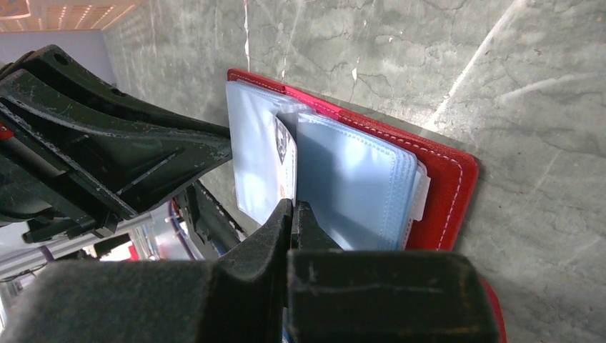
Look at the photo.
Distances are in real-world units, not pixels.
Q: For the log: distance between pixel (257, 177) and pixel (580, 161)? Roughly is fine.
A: Around 15 cm
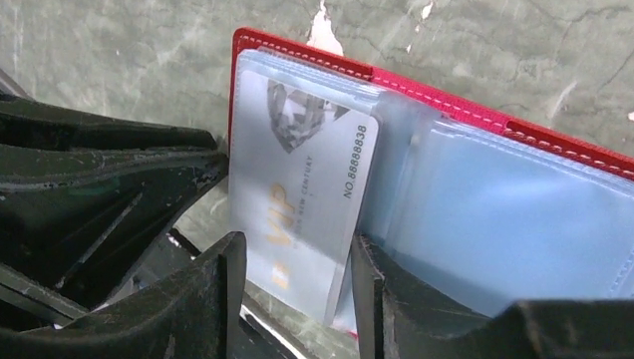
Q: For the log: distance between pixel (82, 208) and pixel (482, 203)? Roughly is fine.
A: Around 13 cm
